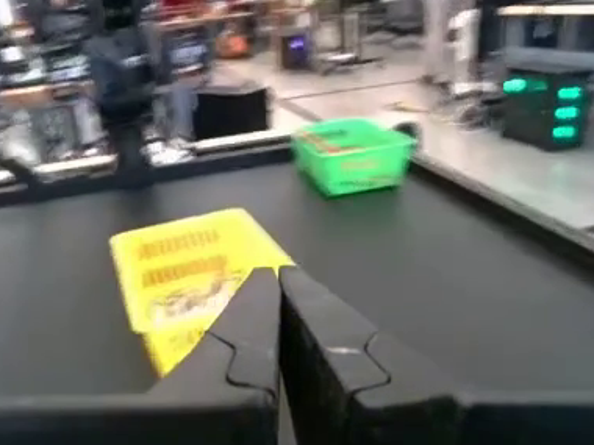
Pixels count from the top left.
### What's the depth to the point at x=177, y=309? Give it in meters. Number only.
0.399

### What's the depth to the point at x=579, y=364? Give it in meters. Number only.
0.355

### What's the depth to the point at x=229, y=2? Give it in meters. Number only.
4.452

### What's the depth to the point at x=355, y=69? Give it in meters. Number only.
4.974

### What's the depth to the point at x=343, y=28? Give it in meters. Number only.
4.924

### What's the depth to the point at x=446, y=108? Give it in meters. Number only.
3.982

